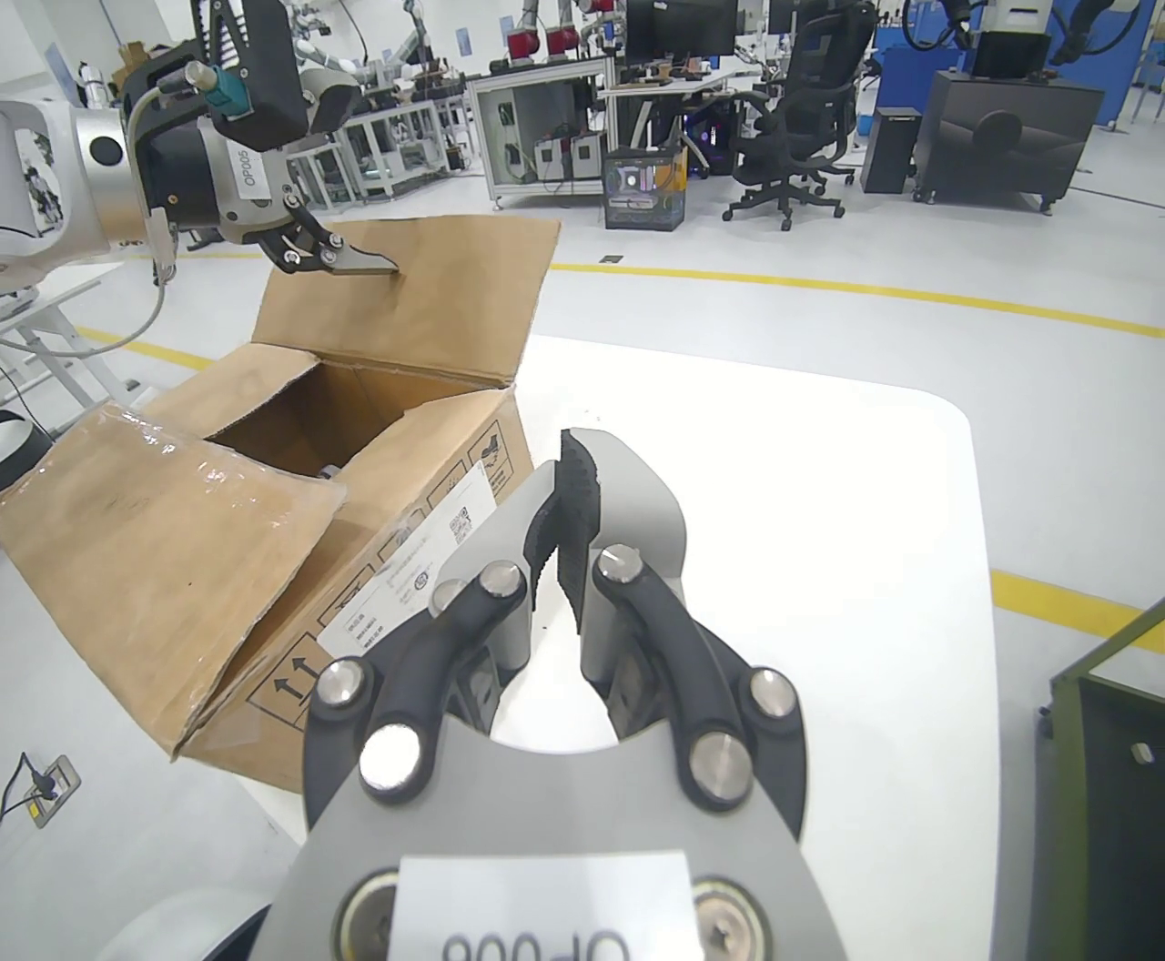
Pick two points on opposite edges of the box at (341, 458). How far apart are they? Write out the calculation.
Real size ≈ 31.1 cm
Endpoints: (106, 684), (550, 259)
Size in pixels = √((550 − 106)² + (684 − 259)²) = 615 px
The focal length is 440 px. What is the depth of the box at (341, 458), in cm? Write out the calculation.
Depth = focal length × real size ÷ size in pixels = 440 × 31.1 ÷ 615 = 22.3 cm
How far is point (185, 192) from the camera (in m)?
0.242
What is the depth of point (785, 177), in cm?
248.6
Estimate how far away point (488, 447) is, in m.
0.269
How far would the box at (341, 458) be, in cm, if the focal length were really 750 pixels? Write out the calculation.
Depth = focal length × real size ÷ size in pixels = 750 × 31.1 ÷ 615 = 37.9 cm
